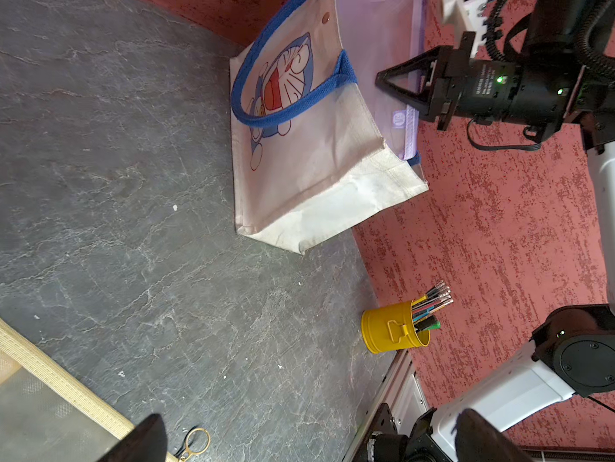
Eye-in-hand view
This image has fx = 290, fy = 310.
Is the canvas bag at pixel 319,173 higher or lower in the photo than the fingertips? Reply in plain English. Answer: In the photo, the canvas bag at pixel 319,173 appears higher than the fingertips.
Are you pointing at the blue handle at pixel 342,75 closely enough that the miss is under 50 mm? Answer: No
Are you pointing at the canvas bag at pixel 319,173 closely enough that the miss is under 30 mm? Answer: Yes
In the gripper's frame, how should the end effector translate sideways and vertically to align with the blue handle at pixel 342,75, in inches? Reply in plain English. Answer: In the gripper's own frame, pointing the fingers straight at the blue handle at pixel 342,75 calls for a shift of 1.3 in to the right and 4.3 in up.
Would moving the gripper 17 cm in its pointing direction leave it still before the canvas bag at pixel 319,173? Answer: Yes
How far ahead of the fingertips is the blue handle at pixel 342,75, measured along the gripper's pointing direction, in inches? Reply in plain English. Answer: The approach depth from the fingertips to the blue handle at pixel 342,75 is about 11.6 in.
